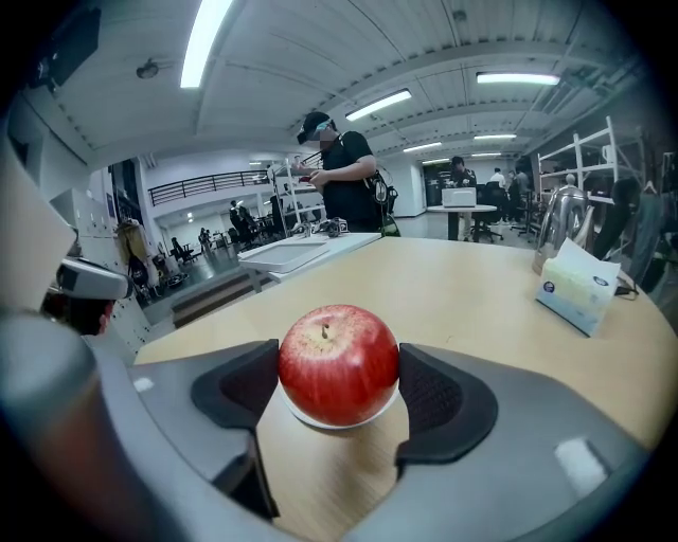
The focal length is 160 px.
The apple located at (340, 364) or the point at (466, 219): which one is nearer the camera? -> The apple located at (340, 364).
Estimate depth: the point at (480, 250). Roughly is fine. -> 417 millimeters.
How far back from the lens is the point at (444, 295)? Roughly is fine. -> 269 millimeters.
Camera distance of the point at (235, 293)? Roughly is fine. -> 2105 millimeters.
